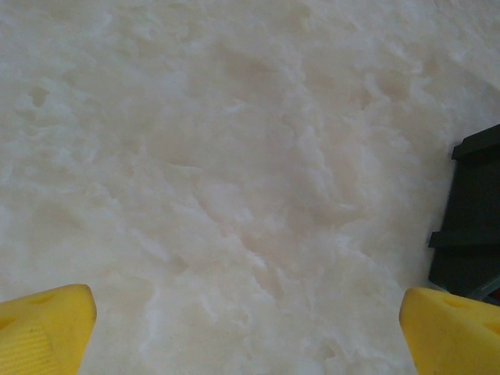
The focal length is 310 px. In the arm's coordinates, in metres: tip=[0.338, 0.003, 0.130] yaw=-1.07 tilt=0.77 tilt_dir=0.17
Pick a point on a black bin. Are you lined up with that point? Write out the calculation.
Black bin: pixel (473, 211)
Going straight down, the gripper lands at: (192, 286)
Error right in the picture: about 0.207 m
Error up in the picture: about 0.057 m
Picture right, in the arm's axes = (cos(yaw), sin(yaw)) = (cos(-1.07), sin(-1.07)) = (0.480, -0.877)
Picture up, in the arm's axes = (-sin(yaw), cos(yaw)) = (0.877, 0.480)
Move = error right * picture right + error up * picture up = 0.207 * (0.480, -0.877) + 0.057 * (0.877, 0.480) = (0.149, -0.154) m
Goal = tip + move = (0.338, 0.003) + (0.149, -0.154) = (0.487, -0.151) m
Distance to move = sqrt(0.149^2 + (-0.154)^2) = 0.214 m
Lined up (within 0.02 m)? 0.214 >= 0.02, so no
